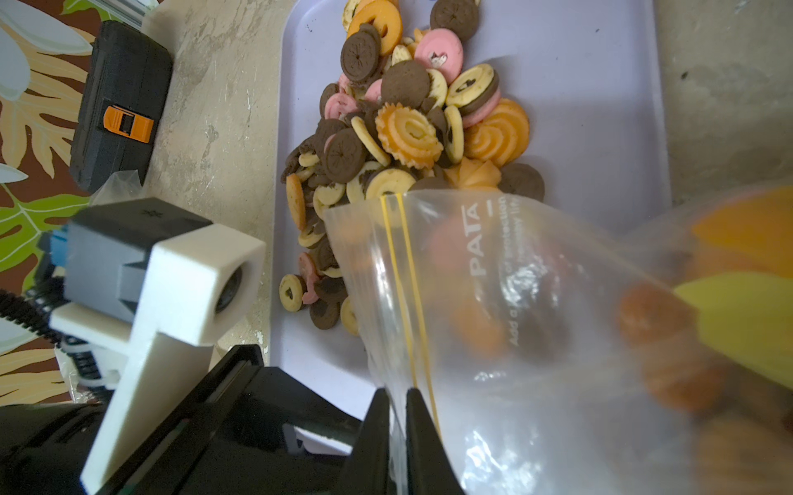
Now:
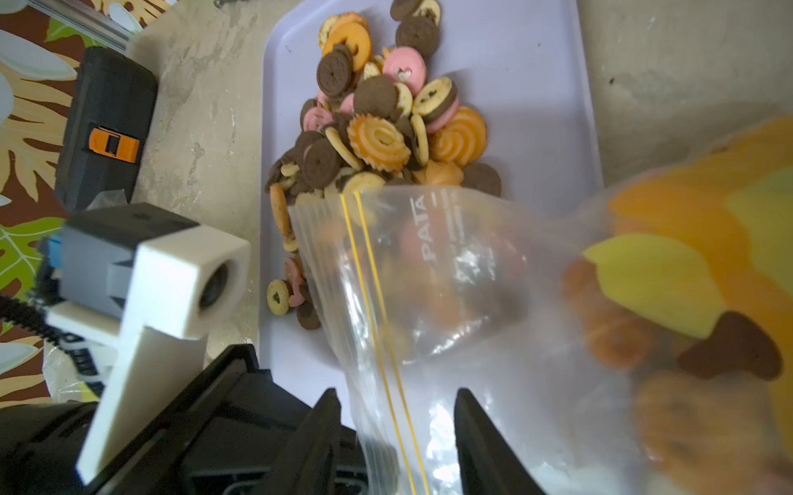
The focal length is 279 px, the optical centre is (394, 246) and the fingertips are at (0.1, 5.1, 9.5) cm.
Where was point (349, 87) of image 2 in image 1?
[375, 72]
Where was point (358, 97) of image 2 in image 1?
[387, 84]
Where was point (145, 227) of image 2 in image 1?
[158, 225]
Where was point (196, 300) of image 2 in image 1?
[213, 305]
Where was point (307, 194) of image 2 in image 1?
[327, 188]
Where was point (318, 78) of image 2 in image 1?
[342, 61]
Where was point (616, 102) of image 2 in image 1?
[688, 100]
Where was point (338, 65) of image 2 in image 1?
[364, 47]
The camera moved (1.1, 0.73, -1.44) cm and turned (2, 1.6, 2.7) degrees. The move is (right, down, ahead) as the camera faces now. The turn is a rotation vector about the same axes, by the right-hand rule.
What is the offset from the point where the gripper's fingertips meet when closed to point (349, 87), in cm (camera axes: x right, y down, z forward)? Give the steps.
Same point in image 1: (375, 72)
Lens distortion: small, but non-square pixels can throw off triangulation
Depth by eye ~ 21.7 cm
Right of the camera ~ -3.5 cm
Down from the camera ~ -11.6 cm
From the fingertips = (right, down, depth) - fingertips = (-3.5, -11.6, 21.7) - (0.1, 5.1, 9.5) = (-3.6, -16.7, 12.2) cm
Between the fingers? no
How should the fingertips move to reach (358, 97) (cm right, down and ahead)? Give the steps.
Same point in image 1: (387, 84)
Lens distortion: small
Corrected for the turn = (387, 84) rotated by (-2, -1.6, -2.7) degrees = (372, 97)
Shift in x = 372 - 358 = 14 px
Pixels from centre = 372 - 394 = -22 px
Depth = (focal length * move right - pixels from centre * move ahead) / shift = (279 * 1.1 - (-22) * (-1.44)) / 14 = (306.9 - 31.68) / 14 = 275.22 / 14 = 19.7 cm
Right of the camera ~ -2.5 cm
Down from the camera ~ -9.8 cm
From the fingertips = (right, down, depth) - fingertips = (-2.5, -9.8, 19.7) - (0.1, 5.1, 9.5) = (-2.6, -14.9, 10.2) cm
Between the fingers? no
